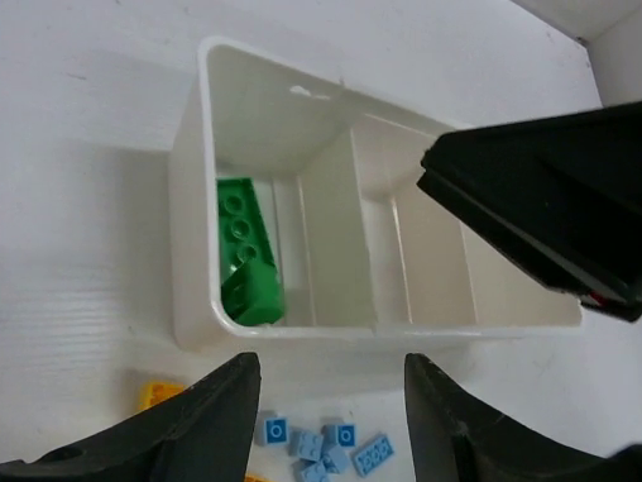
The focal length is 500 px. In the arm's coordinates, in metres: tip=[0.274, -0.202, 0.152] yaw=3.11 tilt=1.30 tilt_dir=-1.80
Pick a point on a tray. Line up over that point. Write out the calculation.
Tray: pixel (191, 215)
Spot straight below the gripper: (186, 419)
Error right in the picture: about -0.027 m
Error up in the picture: about 0.084 m
Picture right, in the arm's axes = (cos(yaw), sin(yaw)) = (cos(3.11), sin(3.11)) = (-1.000, 0.032)
Picture up, in the arm's axes = (-sin(yaw), cos(yaw)) = (-0.032, -1.000)
Move = error right * picture right + error up * picture up = -0.027 * (-1.000, 0.032) + 0.084 * (-0.032, -1.000) = (0.024, -0.085) m
Target = tip + move = (0.274, -0.202) + (0.024, -0.085) = (0.298, -0.287) m
Distance to move = sqrt(0.024^2 + (-0.085)^2) = 0.088 m
Lined up already (within 0.02 m)? 0.088 >= 0.02, so no
